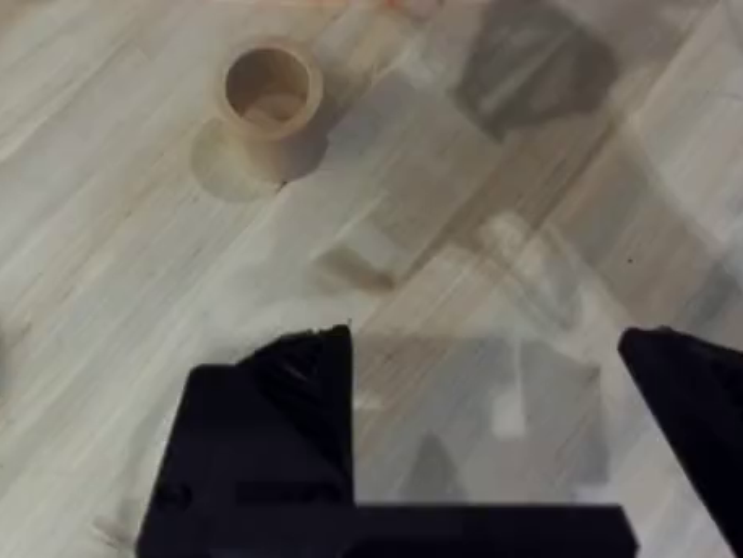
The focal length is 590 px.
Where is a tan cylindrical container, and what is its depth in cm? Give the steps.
Position in the image: (270, 81)
Opposite edges: (269, 38), (273, 180)
Size in pixels = sqrt((273 - 269)**2 + (180 - 38)**2) = 142 px
Actual size ~ 7.6 cm
Depth = focal length * actual size / size in pixels = 590 * 7.6 / 142 = 31.6 cm
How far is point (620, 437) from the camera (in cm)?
33.1
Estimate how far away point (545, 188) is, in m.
0.36
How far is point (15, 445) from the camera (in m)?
0.32
